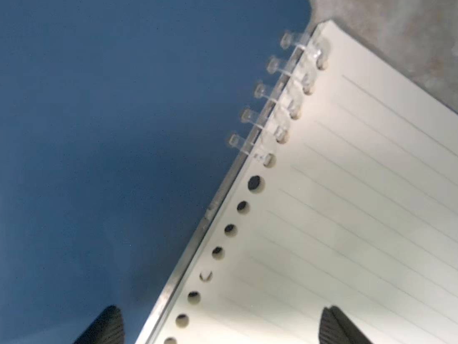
- In image pixels, stepping by dx = x of the spiral binding minus x of the cream lined page moves you which way, right or left?
- Left.
- Suppose the image is mirrored so that its left and right trade places. Is the cream lined page then on the right or left side?
- Left.
- Plotting raw top-origin pixel (x, y) centers on a standard y-up chart, which point sits nearer the chart's top, the cream lined page or the spiral binding?
- The cream lined page.
